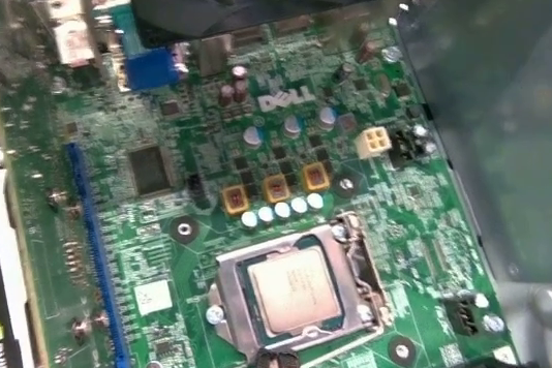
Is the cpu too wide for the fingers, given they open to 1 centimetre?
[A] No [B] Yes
[B] Yes
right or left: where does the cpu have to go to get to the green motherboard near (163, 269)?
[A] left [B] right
[A] left
